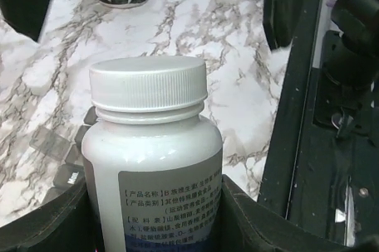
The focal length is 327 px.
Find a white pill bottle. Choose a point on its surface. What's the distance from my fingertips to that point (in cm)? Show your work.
Where the fingertips would meet: pixel (159, 182), depth ≈ 14.9 cm
White pill bottle: pixel (153, 188), depth ≈ 9.7 cm
Ahead = object depth - fingertip depth = 9.7 - 14.9 = -5.2 cm
Right of the fingertips ≈ 0.0 cm
Down from the fingertips ≈ -0.5 cm
Distance = √(ahead² + right² + down²) = √((-5.2)² + 0.0² + (-0.5)²) = 5.2 cm
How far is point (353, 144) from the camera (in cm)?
40.4
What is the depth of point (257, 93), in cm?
45.1
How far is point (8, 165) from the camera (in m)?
0.379
